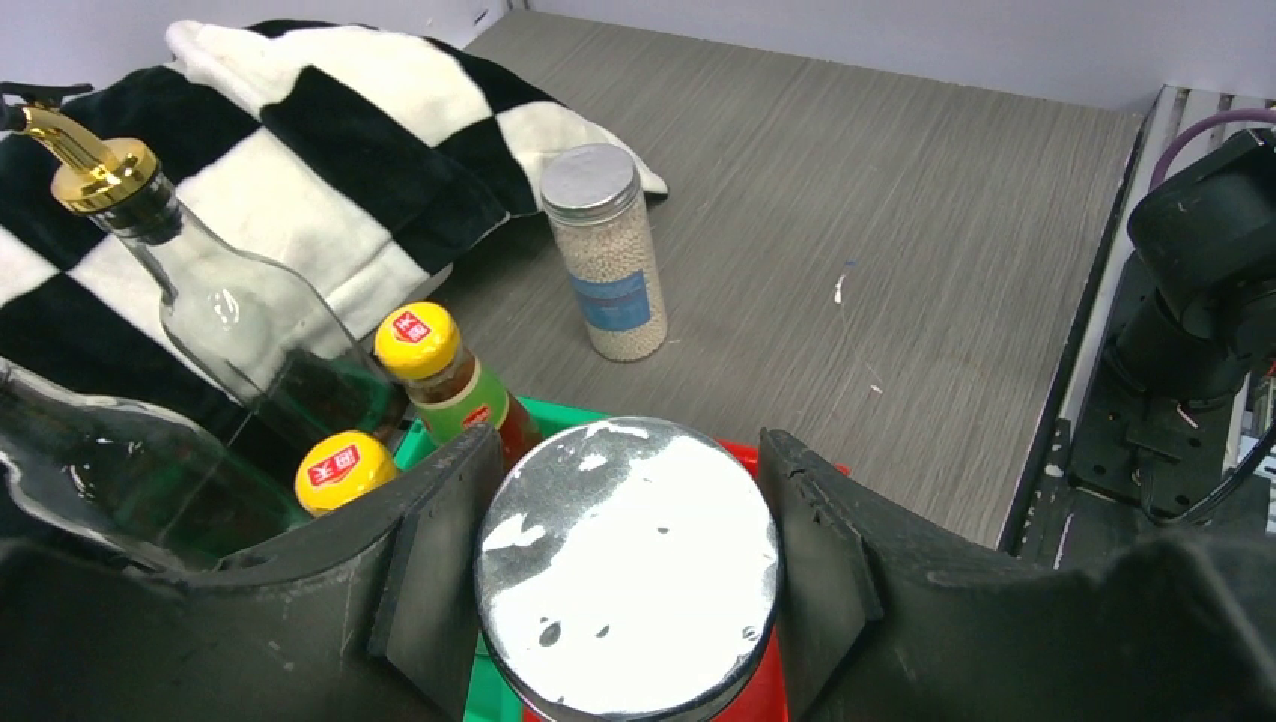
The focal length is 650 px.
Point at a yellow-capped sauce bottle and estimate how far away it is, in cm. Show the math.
Location: (348, 467)
Opposite edges: (295, 491), (384, 447)
Apparent size = sqrt((384 - 295)^2 + (491 - 447)^2) = 99 px
Real size ≈ 3.4 cm
Distance = focal length * real size / apparent size = 650 * 3.4 / 99 = 22.3 cm
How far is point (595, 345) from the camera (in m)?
0.480
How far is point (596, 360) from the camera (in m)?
0.483
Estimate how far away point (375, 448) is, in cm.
23.4
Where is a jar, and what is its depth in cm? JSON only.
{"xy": [592, 188], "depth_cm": 36.5}
